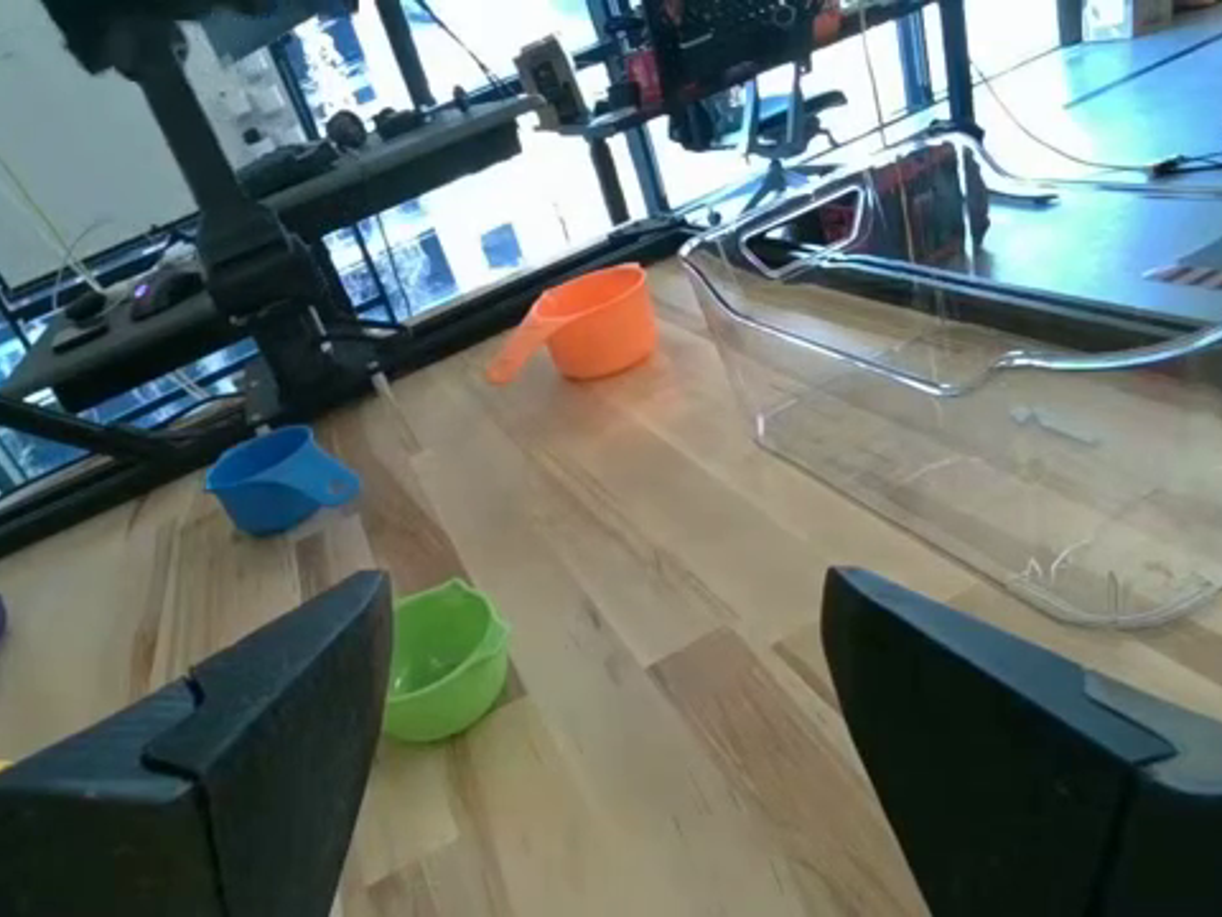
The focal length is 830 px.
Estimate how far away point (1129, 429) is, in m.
0.352
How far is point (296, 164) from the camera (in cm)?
117.7
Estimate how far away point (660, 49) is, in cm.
221.6
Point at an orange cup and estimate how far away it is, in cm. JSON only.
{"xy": [591, 319], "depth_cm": 56.3}
